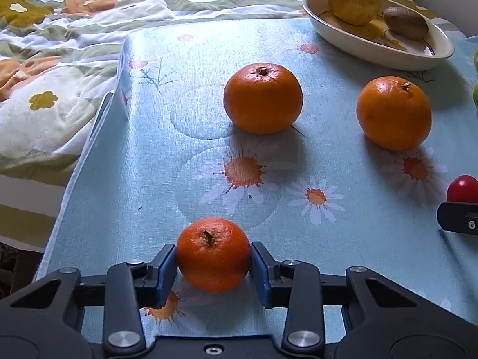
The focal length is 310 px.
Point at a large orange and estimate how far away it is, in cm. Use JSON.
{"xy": [263, 96], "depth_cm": 19.6}
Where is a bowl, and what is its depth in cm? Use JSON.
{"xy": [372, 43], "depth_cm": 24.0}
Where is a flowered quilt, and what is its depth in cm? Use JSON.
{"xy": [26, 59], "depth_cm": 76.3}
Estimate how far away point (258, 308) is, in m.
0.147
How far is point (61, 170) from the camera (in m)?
0.529
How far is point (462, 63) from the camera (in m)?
0.292
